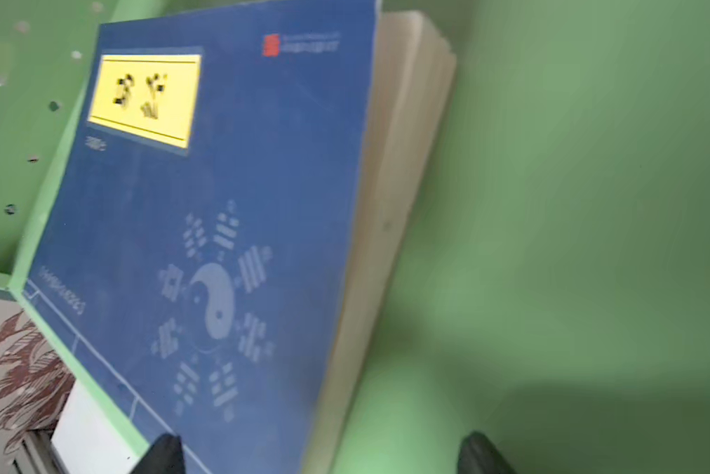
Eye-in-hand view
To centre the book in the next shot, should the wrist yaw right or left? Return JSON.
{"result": "left"}
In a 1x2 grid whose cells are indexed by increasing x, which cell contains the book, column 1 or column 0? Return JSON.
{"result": "column 0"}
